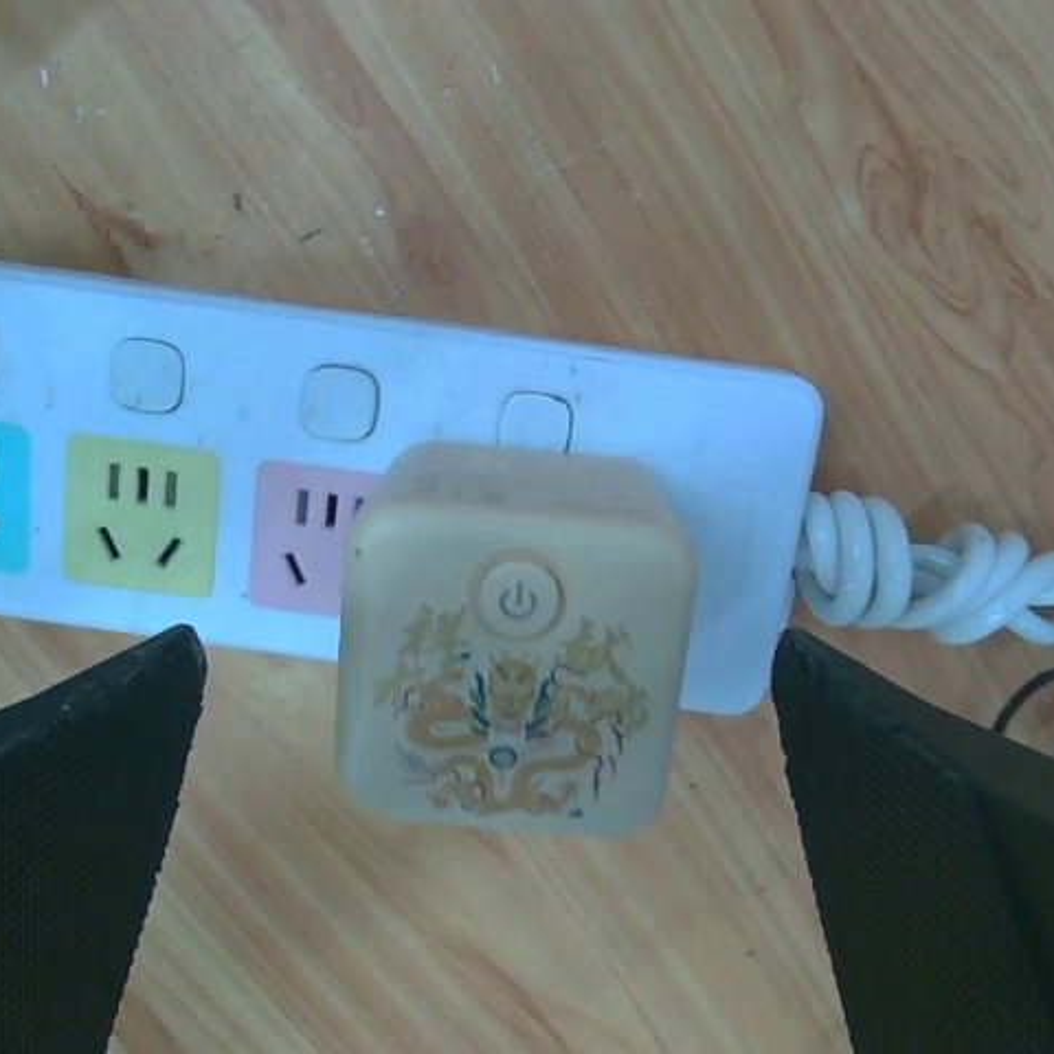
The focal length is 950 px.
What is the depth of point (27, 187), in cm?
22.2
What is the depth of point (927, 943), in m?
0.09
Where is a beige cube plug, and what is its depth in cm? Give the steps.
Position in the image: (521, 576)
Opposite edges: (344, 624), (685, 653)
Size in pixels = sqrt((685 - 344)^2 + (653 - 624)^2) = 342 px
Physical size: about 5.5 cm
Depth = focal length * physical size / size in pixels = 950 * 5.5 / 342 = 15.3 cm
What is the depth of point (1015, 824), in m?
0.07
